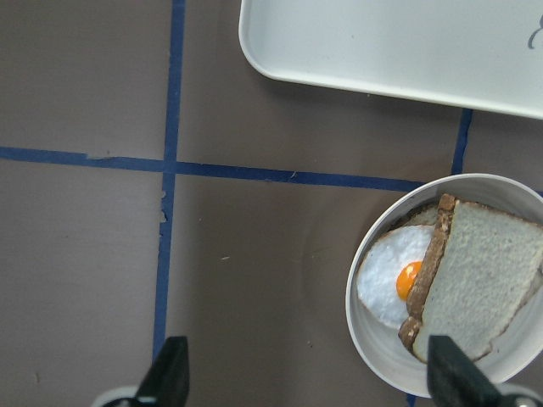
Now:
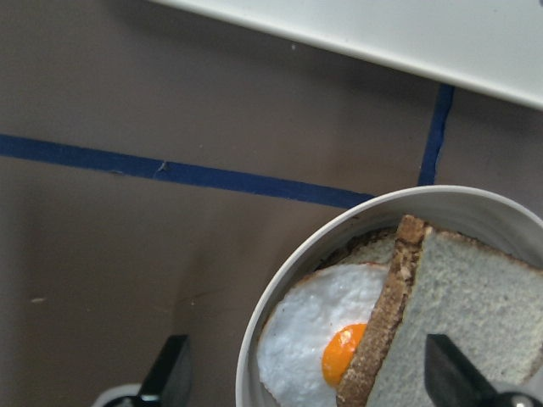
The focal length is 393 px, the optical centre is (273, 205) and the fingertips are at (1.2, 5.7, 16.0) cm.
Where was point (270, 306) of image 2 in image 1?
[363, 254]
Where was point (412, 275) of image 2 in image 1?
[449, 229]
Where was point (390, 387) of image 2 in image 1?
[438, 295]
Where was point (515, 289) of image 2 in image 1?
[516, 235]
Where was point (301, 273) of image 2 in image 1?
[380, 233]
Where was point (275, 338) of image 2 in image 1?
[366, 272]
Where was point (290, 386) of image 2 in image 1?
[377, 301]
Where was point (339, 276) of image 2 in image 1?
[404, 234]
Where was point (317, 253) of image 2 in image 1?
[389, 221]
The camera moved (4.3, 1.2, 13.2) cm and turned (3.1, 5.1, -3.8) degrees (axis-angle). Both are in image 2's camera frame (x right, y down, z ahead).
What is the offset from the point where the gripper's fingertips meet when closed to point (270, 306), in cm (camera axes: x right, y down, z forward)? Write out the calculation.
Match in image 1: (363, 254)
Lens distortion: small
Without the rotation = (363, 254) rotated by (-3.1, -5.1, 3.8) degrees = (323, 279)
Disparity in x = 323 - 270 = 53 px
Pixels from centre = 323 - 273 = 50 px
Depth = (focal length * move right - pixels from centre * move ahead) / disparity = (393 * 4.3 - 50 * 13.2) / 53 = (1689.9 - 660) / 53 = 1029.9 / 53 = 19.4 cm
Right of the camera = (x - centre x) * depth / focal length = (270 - 273) * 19.4 / 393 = -0.1 cm
Down from the camera = (y - centre y) * depth / focal length = (306 - 205) * 19.4 / 393 = 5.0 cm
Offset = (right, down, depth) - fingertips = (-0.1, 5.0, 19.4) - (1.2, 5.7, 16.0) = (-1.3, -0.7, 3.4) cm
Between the fingers? no
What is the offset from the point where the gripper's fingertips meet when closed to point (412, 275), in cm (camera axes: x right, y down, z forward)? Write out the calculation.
Match in image 1: (449, 229)
Lens distortion: small, but the point shifts too little to triangulate reliably
Estimated depth: about 17.0 cm
Right of the camera = (x - centre x) * depth / focal length = (412 - 273) * 17.0 / 393 = 6.0 cm
Down from the camera = (y - centre y) * depth / focal length = (275 - 205) * 17.0 / 393 = 3.0 cm
Offset = (right, down, depth) - fingertips = (6.0, 3.0, 17.0) - (1.2, 5.7, 16.0) = (4.8, -2.7, 1.0) cm
Between the fingers? no
